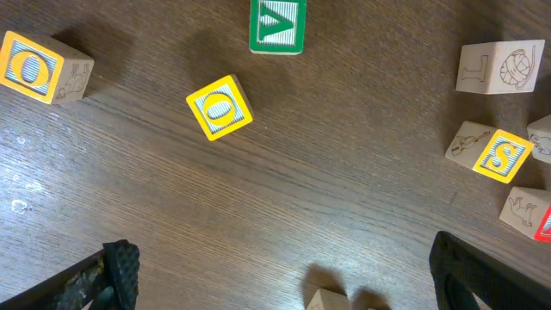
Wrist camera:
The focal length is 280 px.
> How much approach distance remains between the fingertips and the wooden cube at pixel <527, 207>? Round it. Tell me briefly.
Still 10 cm.
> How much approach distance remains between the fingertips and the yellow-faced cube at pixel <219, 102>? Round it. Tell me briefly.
Still 9 cm.
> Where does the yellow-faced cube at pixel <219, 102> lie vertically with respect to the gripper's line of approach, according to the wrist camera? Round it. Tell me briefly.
A correction of 3 cm up.
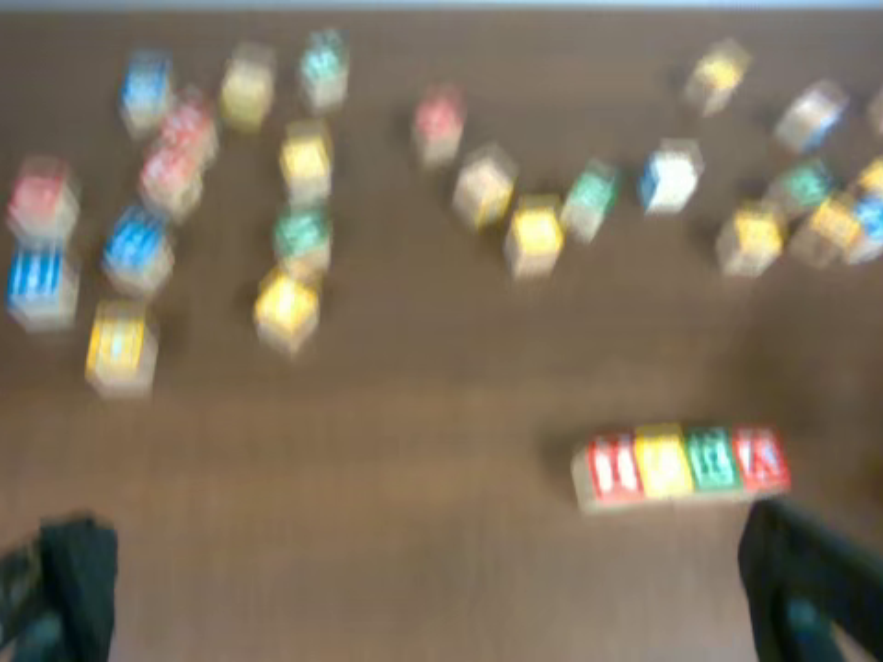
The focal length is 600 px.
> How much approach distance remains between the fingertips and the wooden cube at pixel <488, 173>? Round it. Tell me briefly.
Still 39 cm.
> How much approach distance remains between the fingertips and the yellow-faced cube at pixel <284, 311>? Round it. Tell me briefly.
Still 28 cm.
